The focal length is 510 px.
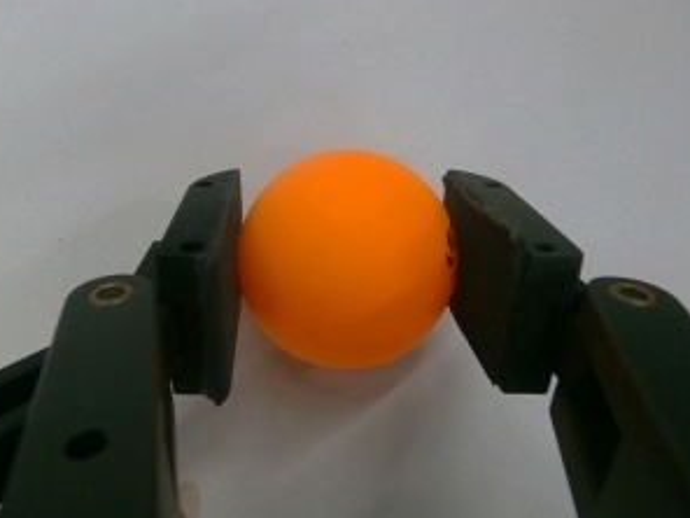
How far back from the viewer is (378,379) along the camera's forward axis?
0.363 ft

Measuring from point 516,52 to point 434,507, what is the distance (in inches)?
5.05

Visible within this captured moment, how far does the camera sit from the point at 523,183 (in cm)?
13.8

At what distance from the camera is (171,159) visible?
0.121 metres

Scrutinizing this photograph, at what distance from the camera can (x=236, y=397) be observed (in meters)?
0.103

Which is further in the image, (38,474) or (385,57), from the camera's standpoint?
(385,57)

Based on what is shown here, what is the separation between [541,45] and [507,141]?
0.133 ft

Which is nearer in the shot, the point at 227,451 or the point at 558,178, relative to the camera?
the point at 227,451

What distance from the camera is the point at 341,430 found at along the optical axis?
4.13 inches

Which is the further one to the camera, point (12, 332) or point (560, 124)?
point (560, 124)

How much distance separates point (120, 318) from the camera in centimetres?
6.9

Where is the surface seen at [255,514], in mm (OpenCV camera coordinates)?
(-17, 49, 96)

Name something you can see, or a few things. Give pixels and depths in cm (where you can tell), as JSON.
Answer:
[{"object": "orange ball", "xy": [346, 257]}, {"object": "white table", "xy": [52, 82], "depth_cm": 12.3}]

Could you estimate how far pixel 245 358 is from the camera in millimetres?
107

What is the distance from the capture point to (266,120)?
0.130m

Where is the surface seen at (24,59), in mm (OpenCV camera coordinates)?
(-83, -51, 124)

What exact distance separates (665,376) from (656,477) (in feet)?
0.043

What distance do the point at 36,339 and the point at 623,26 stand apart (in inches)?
7.56
